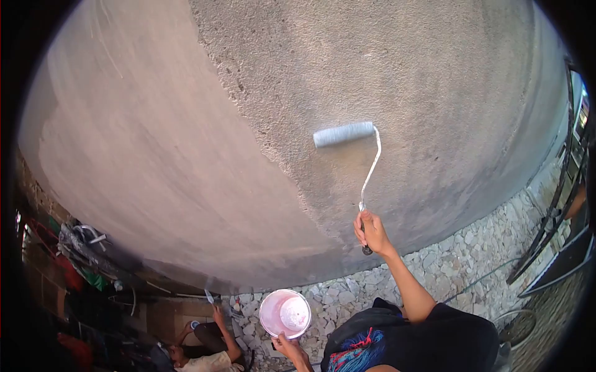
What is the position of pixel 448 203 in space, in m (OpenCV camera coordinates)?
(0.697, 0.072, 0.760)

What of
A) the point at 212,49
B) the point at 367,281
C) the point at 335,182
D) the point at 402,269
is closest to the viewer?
the point at 212,49

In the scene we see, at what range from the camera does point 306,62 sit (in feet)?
0.80

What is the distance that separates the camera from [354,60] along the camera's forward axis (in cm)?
24.8

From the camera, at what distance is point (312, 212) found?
0.56 metres

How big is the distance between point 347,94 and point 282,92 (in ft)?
0.36

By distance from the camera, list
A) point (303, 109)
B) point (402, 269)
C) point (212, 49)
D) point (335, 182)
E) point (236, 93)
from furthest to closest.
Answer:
point (335, 182) → point (402, 269) → point (303, 109) → point (236, 93) → point (212, 49)

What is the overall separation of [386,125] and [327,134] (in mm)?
138

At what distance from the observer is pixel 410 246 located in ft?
4.05

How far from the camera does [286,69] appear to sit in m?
0.25

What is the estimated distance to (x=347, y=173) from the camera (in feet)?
1.51

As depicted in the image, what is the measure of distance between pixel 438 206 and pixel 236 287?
162.3cm

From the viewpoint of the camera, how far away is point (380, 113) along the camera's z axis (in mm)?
336

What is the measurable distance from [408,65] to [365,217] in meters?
0.32

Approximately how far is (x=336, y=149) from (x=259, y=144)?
0.16 meters

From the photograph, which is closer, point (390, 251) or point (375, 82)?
point (375, 82)

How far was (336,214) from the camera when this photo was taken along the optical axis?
60.1 cm

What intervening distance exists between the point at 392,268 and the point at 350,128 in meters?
0.33

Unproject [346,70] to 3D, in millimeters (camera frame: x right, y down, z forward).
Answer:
(62, -191, 262)

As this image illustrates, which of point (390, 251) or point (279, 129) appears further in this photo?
point (390, 251)

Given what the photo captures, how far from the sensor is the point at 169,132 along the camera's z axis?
27.3 cm

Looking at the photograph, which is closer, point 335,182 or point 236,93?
point 236,93

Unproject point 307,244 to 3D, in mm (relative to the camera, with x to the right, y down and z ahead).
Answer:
(-1, 220, 741)
